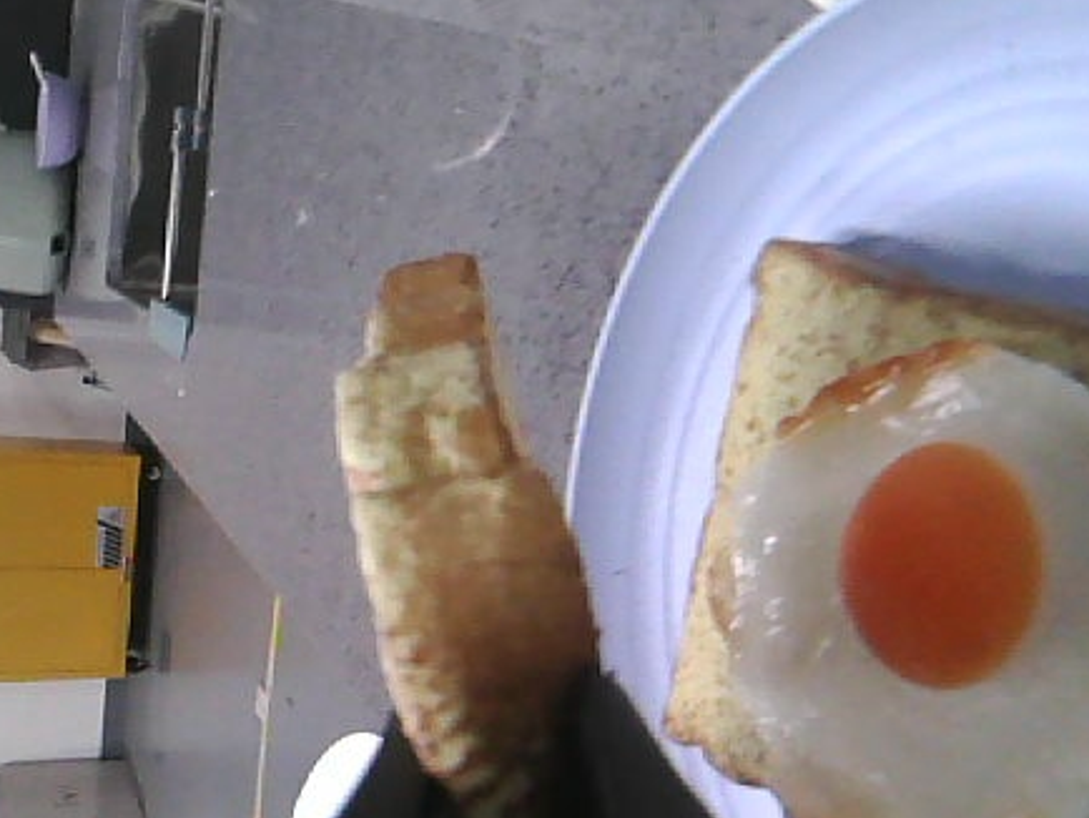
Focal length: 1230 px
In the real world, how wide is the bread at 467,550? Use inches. 0.7
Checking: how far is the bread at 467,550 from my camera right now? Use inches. 4.0
